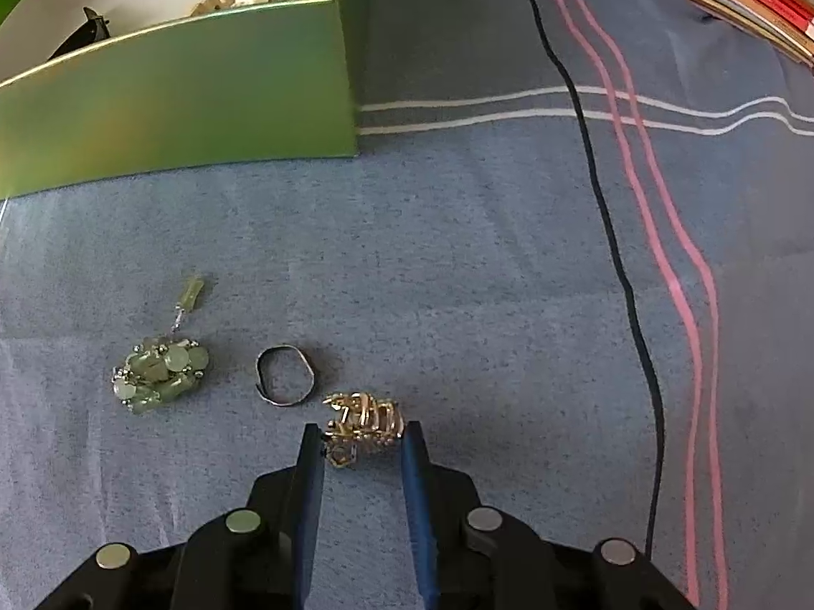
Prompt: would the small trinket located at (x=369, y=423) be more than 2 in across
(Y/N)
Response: N.

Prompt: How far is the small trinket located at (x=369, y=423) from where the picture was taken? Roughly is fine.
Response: About 12 cm.

